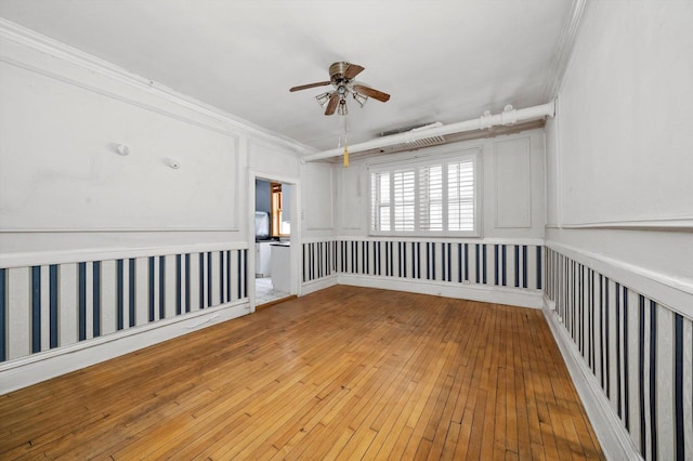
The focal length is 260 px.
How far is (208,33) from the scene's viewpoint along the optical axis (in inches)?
83.0

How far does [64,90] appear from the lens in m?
2.30

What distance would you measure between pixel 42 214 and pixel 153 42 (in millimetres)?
1728

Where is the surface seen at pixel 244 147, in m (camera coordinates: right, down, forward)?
(-1.52, -1.23, 3.87)

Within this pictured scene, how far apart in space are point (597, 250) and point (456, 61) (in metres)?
2.02

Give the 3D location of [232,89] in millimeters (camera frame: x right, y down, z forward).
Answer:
(-1295, -1602, 2953)

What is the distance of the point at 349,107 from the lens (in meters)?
3.45

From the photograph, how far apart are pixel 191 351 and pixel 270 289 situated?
2.70m

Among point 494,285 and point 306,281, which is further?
point 306,281

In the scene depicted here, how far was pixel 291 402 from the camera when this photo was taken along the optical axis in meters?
1.86

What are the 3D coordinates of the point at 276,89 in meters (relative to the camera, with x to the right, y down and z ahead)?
(-0.79, -1.61, 2.96)

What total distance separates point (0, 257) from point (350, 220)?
183 inches

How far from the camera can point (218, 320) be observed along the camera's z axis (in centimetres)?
347

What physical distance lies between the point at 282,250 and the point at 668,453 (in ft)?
15.9

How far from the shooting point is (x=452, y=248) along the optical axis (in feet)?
15.0

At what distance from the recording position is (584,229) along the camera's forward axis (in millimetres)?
1938

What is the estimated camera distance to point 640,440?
1126mm

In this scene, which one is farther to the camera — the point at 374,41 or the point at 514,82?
the point at 514,82

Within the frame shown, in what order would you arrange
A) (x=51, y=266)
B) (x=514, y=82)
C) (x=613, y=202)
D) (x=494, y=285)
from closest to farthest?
1. (x=613, y=202)
2. (x=51, y=266)
3. (x=514, y=82)
4. (x=494, y=285)

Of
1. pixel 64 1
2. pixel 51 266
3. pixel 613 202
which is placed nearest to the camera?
pixel 613 202

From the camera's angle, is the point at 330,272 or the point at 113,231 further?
the point at 330,272

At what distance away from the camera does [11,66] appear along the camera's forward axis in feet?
6.76

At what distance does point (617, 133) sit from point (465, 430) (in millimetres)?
1847
